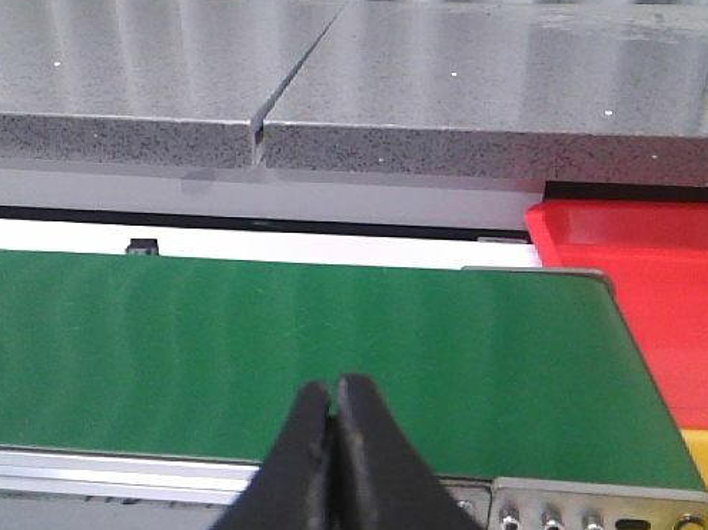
Roughly how far is the red tray near x=677, y=302 from the point at x=471, y=420 in the actual scene?
27.8 centimetres
Compute the depth of the red tray near x=677, y=302 in camera coordinates.
49.4 centimetres
Between the point at x=6, y=176 and the point at x=575, y=465, how far is it?
50.7 centimetres
Estimate how far from the lens the point at x=189, y=205 is.
58.1 centimetres
Is the point at x=2, y=239 set back farther from the camera than the point at x=575, y=465?
yes
